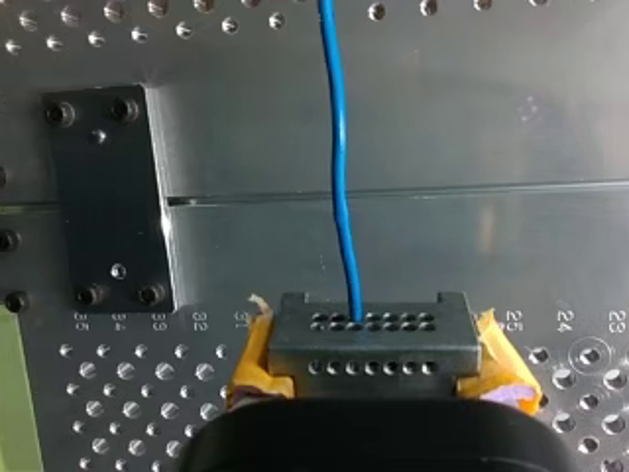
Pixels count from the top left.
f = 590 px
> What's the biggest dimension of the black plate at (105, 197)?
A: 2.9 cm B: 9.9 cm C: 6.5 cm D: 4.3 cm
B
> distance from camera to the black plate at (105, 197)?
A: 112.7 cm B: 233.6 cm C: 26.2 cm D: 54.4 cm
C
